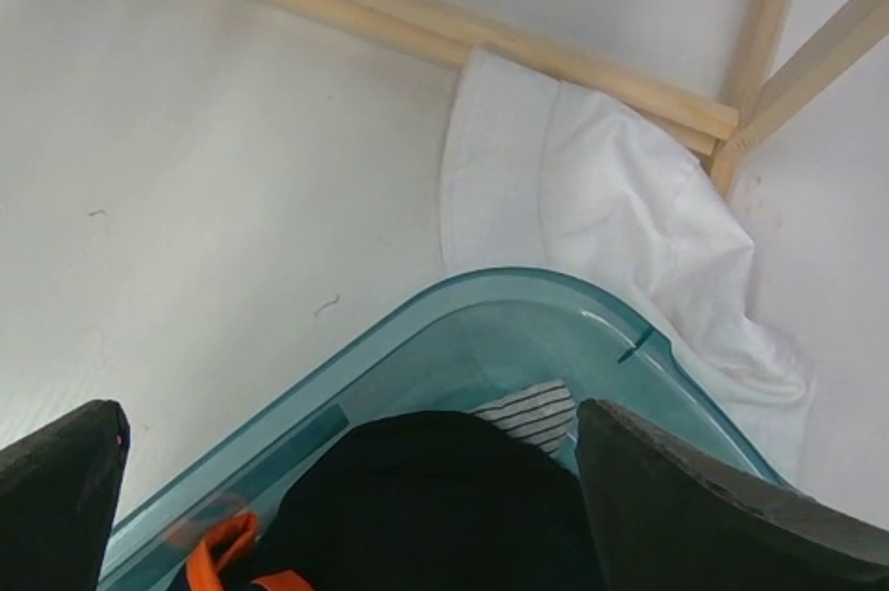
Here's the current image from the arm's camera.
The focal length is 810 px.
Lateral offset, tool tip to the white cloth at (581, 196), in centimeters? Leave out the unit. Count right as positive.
+11.9
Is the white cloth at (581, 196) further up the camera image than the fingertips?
yes
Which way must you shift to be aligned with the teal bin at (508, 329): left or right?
right
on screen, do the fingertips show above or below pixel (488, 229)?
below
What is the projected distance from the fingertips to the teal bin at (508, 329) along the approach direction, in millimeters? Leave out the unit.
144
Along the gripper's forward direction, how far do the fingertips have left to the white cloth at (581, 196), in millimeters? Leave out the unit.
233
